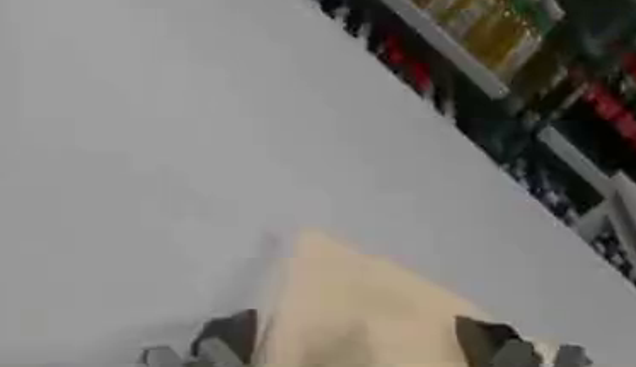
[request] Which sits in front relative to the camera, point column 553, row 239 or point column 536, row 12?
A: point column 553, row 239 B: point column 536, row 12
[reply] A
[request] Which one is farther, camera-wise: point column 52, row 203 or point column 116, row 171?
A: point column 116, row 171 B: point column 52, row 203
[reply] A
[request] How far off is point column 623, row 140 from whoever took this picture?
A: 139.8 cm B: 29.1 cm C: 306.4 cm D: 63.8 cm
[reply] A
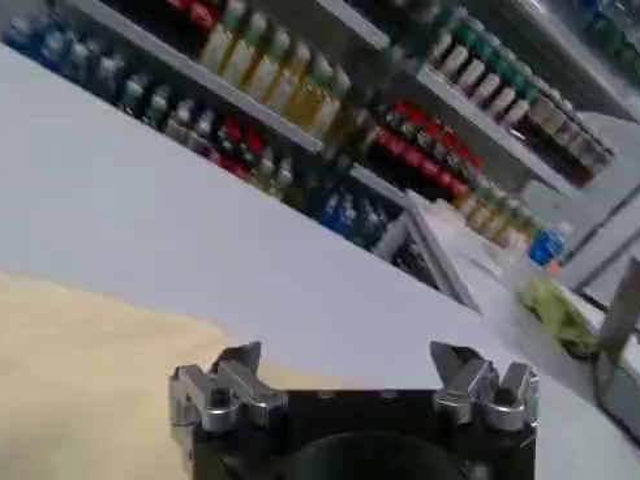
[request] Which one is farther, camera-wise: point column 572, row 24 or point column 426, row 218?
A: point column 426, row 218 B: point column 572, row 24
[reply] B
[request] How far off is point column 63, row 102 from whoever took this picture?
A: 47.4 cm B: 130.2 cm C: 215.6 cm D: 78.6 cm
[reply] A
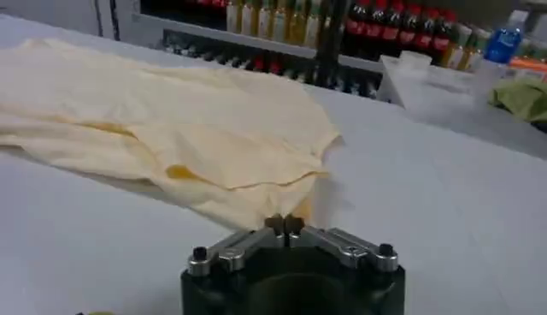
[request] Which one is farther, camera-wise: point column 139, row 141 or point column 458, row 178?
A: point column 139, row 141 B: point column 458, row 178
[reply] B
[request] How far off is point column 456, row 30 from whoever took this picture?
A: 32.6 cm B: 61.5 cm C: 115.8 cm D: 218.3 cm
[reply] C
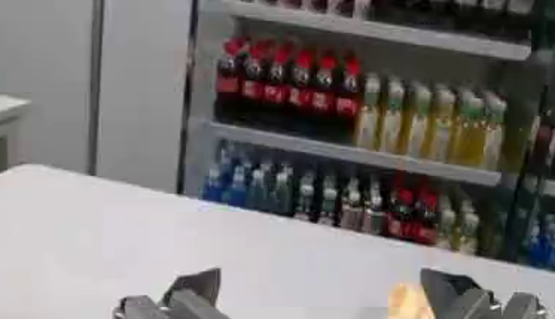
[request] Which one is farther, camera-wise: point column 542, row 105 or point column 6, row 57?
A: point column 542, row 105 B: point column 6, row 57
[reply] B
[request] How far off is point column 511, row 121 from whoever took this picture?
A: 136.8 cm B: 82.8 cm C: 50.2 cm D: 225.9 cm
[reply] A
